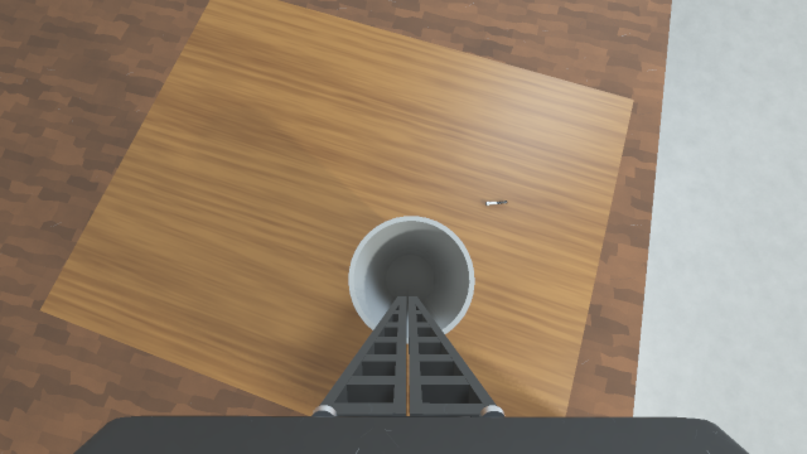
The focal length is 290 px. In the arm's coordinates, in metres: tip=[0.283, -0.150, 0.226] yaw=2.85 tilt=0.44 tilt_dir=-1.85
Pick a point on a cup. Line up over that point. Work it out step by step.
Cup: at (411, 271)
Spot straight below the gripper: (407, 291)
Gap right in the picture ≈ 0.004 m
Gap up in the picture ≈ 0.019 m
Picture right, in the arm's axes = (cos(yaw), sin(yaw)) = (cos(2.85), sin(2.85)) = (-0.958, 0.287)
Picture up, in the arm's axes = (-sin(yaw), cos(yaw)) = (-0.287, -0.958)
Move = gap right * picture right + gap up * picture up = 0.004 * (-0.958, 0.287) + 0.019 * (-0.287, -0.958) = (-0.009, -0.017) m
New position = tip + move = (0.283, -0.150) + (-0.009, -0.017) = (0.274, -0.167) m
Distance to move = sqrt((-0.009)^2 + (-0.017)^2) = 0.019 m
Already lined up (within 0.02 m)? 0.019 < 0.02, so yes
